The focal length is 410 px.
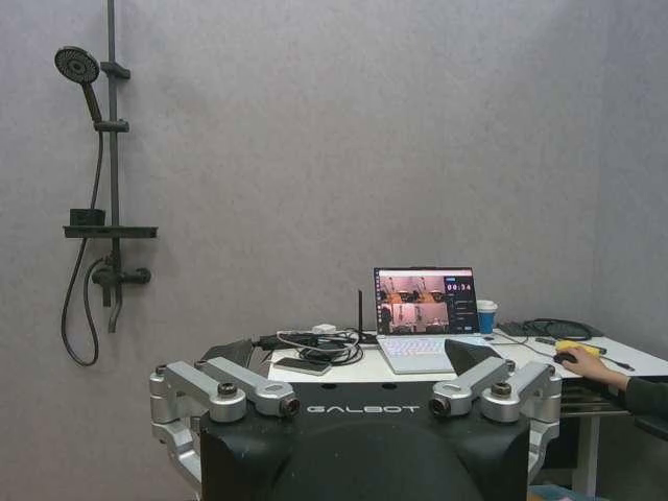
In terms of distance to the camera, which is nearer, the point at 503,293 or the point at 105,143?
the point at 105,143

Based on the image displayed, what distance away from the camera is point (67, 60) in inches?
48.38

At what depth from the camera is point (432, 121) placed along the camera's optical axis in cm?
153.1

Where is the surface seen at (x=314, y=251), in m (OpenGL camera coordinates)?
(-0.053, 0.008, -1.537)

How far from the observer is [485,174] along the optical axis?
5.118ft

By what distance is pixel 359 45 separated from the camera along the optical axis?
1490 millimetres

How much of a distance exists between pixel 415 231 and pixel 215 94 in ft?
2.93

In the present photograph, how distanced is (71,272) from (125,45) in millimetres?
841

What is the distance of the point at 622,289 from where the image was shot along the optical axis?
1.48m

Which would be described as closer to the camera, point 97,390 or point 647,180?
point 647,180

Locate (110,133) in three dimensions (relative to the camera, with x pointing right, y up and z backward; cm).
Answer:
(-75.9, 41.7, -140.7)

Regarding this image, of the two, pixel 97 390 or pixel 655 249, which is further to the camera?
pixel 97 390

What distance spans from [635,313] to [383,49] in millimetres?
1301

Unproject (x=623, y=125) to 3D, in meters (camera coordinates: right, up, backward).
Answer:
(1.075, 0.465, -1.474)

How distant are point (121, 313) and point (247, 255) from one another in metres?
0.51

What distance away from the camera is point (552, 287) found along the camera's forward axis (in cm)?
161.4

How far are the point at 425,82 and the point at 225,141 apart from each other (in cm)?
77.0

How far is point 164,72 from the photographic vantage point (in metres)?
1.45

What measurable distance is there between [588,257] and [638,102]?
58.0 cm

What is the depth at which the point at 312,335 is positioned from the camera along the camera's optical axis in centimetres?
136.9

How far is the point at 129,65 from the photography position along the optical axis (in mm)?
1443
